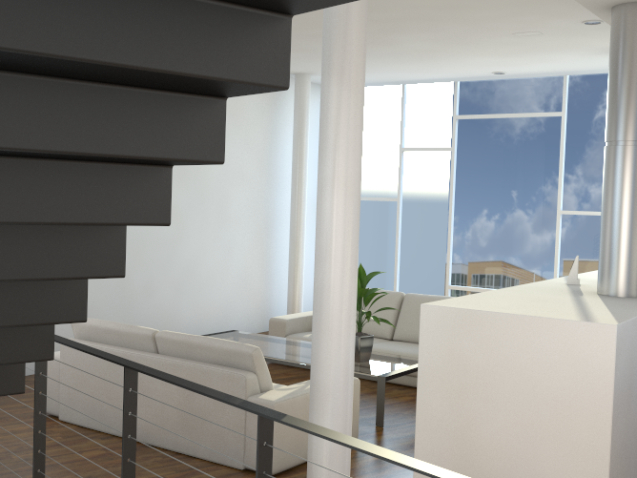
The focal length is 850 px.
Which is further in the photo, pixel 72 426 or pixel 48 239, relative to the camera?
pixel 72 426

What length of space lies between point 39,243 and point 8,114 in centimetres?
65

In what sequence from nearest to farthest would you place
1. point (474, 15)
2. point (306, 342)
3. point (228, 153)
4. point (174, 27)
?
point (174, 27), point (474, 15), point (306, 342), point (228, 153)

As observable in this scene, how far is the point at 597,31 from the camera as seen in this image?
5.62 meters

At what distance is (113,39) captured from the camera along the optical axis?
1.62 metres

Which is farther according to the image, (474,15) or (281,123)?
(281,123)

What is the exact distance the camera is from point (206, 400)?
3952 millimetres

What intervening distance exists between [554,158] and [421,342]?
15.2ft

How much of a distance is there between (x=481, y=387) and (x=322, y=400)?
2.51 ft

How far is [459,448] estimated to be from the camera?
3.36 metres

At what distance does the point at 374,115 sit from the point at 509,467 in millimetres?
5694

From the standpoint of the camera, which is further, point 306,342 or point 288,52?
point 306,342

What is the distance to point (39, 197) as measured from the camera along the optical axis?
205cm

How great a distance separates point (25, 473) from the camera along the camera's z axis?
3651mm

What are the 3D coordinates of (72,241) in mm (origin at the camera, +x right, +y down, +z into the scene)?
(-701, 8, 2374)

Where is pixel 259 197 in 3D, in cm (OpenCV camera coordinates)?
(-54, -38, 774)

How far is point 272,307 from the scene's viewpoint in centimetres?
801

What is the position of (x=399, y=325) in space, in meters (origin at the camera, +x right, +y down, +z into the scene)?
(0.60, 0.65, 6.38)

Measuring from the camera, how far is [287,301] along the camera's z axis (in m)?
7.89

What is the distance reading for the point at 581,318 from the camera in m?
3.18

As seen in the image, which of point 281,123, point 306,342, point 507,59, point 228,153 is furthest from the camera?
point 281,123

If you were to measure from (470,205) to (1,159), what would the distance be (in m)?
6.43

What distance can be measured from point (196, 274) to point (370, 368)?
8.36 ft
